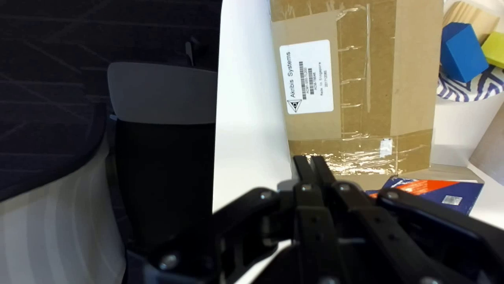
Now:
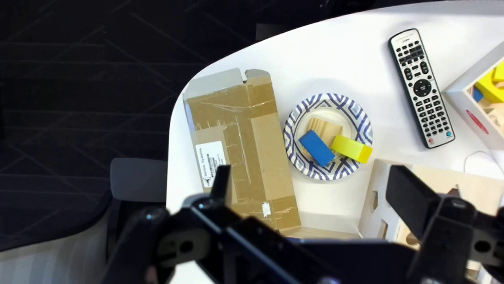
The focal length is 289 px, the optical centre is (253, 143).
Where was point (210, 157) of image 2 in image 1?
[304, 68]
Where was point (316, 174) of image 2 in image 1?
[453, 93]
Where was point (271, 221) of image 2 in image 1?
[389, 164]
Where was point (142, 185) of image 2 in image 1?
[159, 102]
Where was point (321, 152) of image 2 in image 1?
[471, 61]
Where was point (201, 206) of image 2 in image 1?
on the gripper
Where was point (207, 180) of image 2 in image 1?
[294, 103]
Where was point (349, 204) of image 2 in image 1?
[467, 132]
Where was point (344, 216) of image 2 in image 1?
[456, 146]
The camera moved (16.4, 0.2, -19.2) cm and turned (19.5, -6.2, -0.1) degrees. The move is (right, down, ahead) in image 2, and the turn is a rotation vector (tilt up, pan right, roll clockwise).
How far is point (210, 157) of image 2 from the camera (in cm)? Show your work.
Match in image 1: (304, 68)
Lens distortion: small
Without the rotation = (304, 68) rotated by (-19.5, 6.2, 0.1) degrees = (335, 168)
Parallax in x = 335 - 210 = 125 px
Pixels from centre = 335 - 253 = 82 px
Depth = (focal length * move right - pixels from centre * move ahead) / parallax = (289 * 16.4 - 82 * (-19.2)) / 125 = (4739.6 - (-1574.4)) / 125 = 6314 / 125 = 50.5 cm
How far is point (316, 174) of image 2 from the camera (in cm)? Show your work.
Match in image 1: (453, 93)
Lens distortion: small
Without the rotation = (453, 93) rotated by (-19.5, 6.2, 0.1) degrees = (503, 193)
Parallax in x = 503 - 316 = 187 px
Pixels from centre = 503 - 253 = 250 px
Depth = (focal length * move right - pixels from centre * move ahead) / parallax = (289 * 16.4 - 250 * (-19.2)) / 187 = (4739.6 - (-4800)) / 187 = 9539.6 / 187 = 51.0 cm
